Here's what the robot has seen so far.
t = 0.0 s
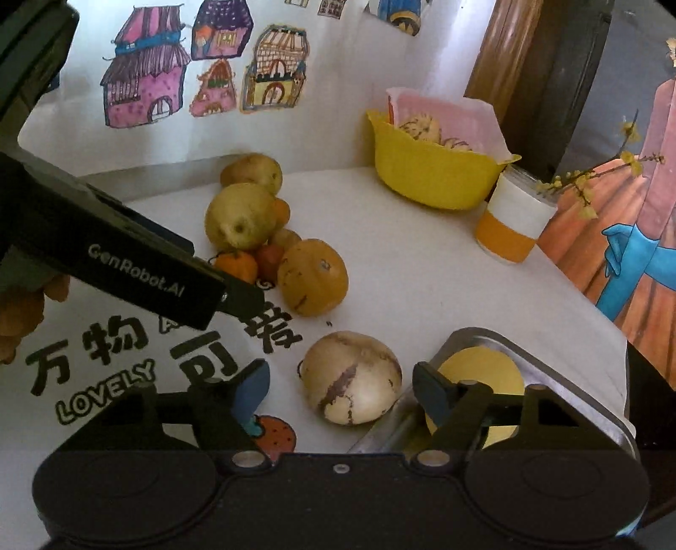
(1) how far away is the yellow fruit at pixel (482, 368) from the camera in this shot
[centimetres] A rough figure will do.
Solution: 14 cm
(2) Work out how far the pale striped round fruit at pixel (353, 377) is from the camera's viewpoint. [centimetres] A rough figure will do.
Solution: 13 cm
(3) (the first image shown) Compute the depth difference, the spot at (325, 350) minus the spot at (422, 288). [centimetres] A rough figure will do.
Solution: -12 cm
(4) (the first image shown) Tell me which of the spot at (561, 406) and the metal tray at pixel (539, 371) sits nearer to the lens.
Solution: the spot at (561, 406)
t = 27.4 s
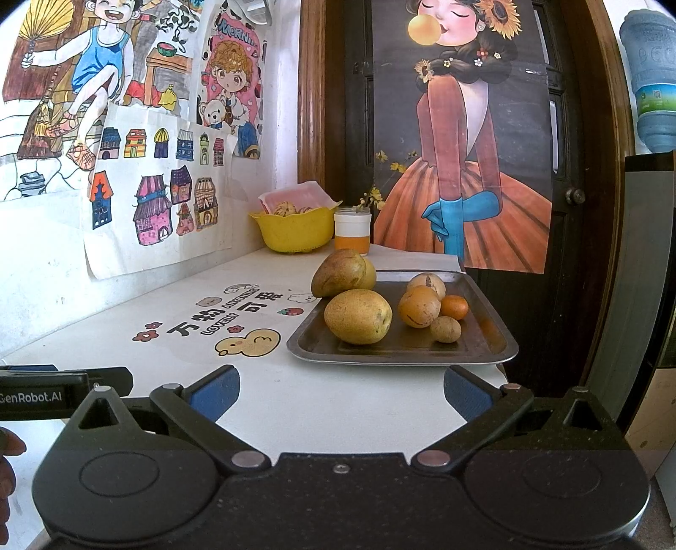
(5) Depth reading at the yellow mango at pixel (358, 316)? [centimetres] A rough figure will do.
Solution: 27 cm
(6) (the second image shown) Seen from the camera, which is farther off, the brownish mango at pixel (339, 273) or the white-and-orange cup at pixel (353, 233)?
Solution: the white-and-orange cup
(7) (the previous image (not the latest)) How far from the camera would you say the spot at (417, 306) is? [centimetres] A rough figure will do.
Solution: 24 cm
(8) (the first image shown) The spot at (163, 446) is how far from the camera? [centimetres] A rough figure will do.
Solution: 5 cm
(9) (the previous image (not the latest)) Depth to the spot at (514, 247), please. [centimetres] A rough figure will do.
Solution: 33 cm
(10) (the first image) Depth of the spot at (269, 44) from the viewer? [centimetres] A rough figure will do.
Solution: 24 cm
